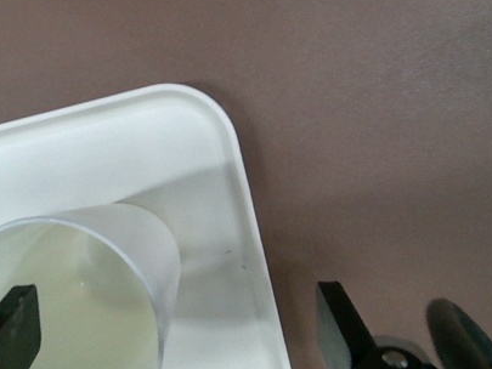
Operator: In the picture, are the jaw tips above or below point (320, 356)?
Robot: above
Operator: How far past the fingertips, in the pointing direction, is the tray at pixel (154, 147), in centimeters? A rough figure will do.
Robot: 7cm
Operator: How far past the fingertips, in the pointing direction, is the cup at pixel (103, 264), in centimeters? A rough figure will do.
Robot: 6cm
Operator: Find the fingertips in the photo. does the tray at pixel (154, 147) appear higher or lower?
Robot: higher
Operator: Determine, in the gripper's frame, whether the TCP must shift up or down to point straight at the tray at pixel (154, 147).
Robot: up
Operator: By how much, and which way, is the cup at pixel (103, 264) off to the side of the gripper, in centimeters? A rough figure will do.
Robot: left 4cm
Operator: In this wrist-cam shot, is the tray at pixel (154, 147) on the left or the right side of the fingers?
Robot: left
